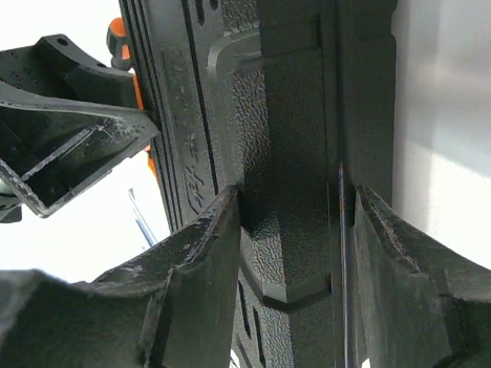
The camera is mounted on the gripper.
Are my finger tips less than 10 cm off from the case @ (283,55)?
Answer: yes
